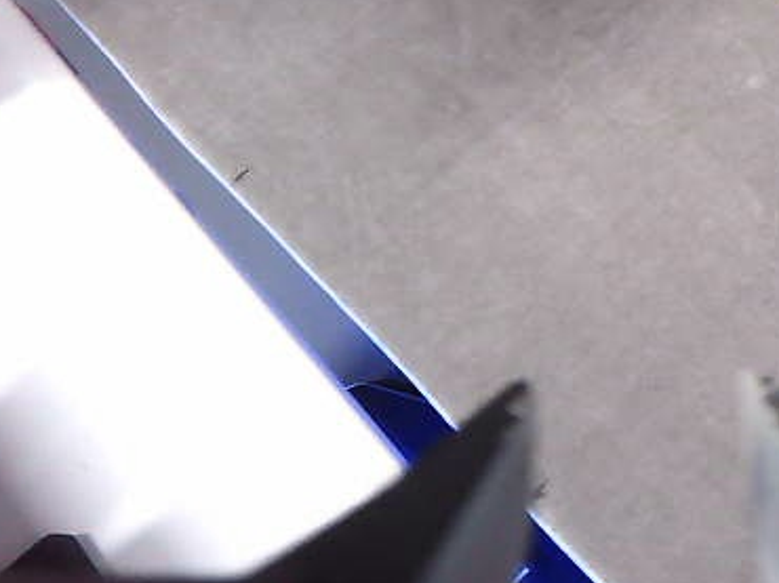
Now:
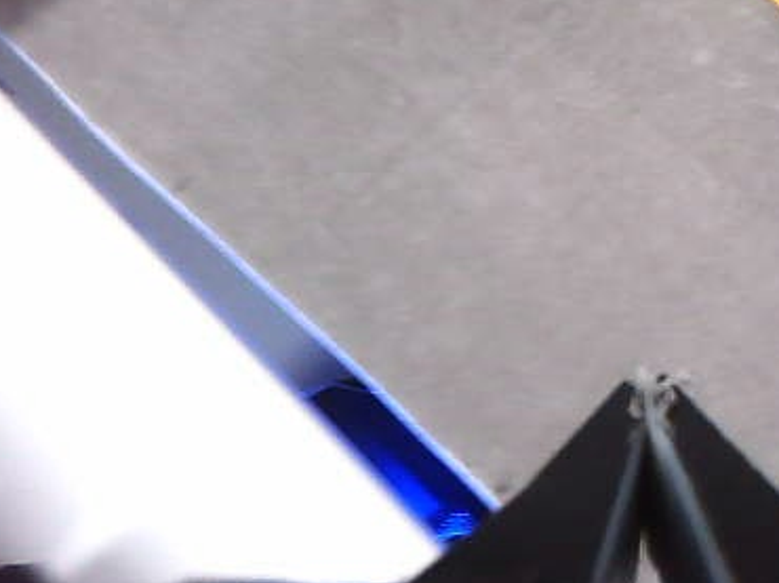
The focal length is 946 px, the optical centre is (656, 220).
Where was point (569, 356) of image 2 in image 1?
[608, 368]
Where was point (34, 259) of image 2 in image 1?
[92, 240]
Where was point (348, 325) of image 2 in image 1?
[393, 323]
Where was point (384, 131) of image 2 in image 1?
[439, 136]
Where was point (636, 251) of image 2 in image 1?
[680, 269]
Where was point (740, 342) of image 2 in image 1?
[778, 365]
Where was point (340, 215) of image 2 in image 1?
[391, 215]
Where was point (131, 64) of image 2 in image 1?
[199, 56]
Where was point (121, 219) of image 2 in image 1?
[178, 206]
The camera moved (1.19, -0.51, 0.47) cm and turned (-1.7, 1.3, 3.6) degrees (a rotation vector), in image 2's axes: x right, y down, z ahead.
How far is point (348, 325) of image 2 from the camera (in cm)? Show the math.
In image 1: (393, 323)
Lens distortion: small
Without the rotation = (393, 323) rotated by (1.7, -1.3, -3.6) degrees = (377, 312)
Disparity in x = 377 − 348 = 29 px
Pixels from centre = 377 − 656 = -279 px
Depth = (focal length × move right − pixels from centre × move ahead) / disparity = (946 × 1.19 − (-279) × 0.47) / 29 = (1125.74 − (-131.13)) / 29 = 1256.87 / 29 = 43.3 cm
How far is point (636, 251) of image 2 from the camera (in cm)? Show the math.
In image 1: (680, 269)
Lens distortion: small
Without the rotation = (680, 269) rotated by (1.7, -1.3, -3.6) degrees = (661, 240)
Disparity in x = 661 − 636 = 25 px
Pixels from centre = 661 − 656 = 5 px
Depth = (focal length × move right − pixels from centre × move ahead) / disparity = (946 × 1.19 − 5 × 0.47) / 25 = (1125.74 − 2.35) / 25 = 1123.39 / 25 = 44.9 cm
